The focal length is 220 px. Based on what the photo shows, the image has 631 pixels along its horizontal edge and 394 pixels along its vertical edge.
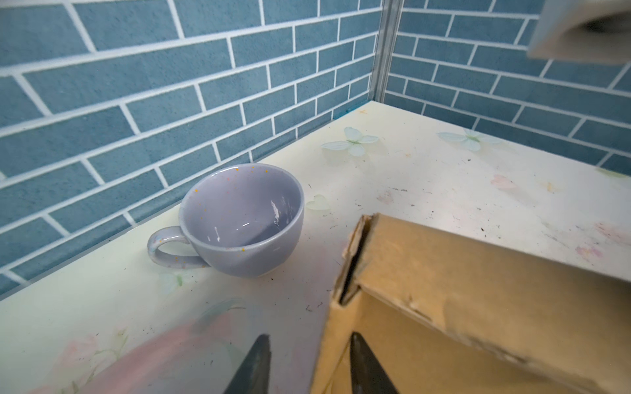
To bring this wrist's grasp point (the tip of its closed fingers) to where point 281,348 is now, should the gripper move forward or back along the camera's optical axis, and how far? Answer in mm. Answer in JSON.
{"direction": "forward", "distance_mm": 99}

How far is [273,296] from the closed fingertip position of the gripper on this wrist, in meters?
0.140

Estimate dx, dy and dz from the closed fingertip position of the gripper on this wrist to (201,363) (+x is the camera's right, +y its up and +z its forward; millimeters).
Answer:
(-91, -71, 93)

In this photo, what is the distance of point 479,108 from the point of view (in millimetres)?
513

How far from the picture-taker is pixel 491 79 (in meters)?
0.477

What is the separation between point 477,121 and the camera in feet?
1.728

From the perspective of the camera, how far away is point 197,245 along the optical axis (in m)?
0.185

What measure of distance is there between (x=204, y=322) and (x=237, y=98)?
305 mm

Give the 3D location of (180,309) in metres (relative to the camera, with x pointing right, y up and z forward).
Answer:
(-0.126, -0.092, 0.220)

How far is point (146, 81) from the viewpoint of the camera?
0.261 m

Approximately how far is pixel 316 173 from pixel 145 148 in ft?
0.799

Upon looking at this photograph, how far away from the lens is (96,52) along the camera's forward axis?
0.222 metres

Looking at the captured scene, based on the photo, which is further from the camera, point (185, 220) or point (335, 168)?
point (335, 168)

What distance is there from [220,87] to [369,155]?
10.43 inches

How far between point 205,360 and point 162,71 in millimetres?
303

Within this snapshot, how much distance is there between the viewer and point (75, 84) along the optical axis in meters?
0.222

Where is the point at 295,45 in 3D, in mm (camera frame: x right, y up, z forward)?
(-23, 274, 391)

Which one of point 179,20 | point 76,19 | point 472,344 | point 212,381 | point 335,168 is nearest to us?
point 472,344

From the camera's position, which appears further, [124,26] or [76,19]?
[124,26]

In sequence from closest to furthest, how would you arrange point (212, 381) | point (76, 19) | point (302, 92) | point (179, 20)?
point (212, 381), point (76, 19), point (179, 20), point (302, 92)

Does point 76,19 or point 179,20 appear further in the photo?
point 179,20

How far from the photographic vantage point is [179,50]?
0.887 ft

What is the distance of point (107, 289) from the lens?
0.237 meters

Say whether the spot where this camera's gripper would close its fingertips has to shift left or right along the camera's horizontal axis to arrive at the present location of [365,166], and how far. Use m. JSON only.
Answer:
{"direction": "right", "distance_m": 0.098}

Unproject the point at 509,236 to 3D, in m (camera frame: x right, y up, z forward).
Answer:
(0.255, -0.031, 0.279)

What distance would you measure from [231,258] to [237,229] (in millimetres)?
92

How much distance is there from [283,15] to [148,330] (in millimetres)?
432
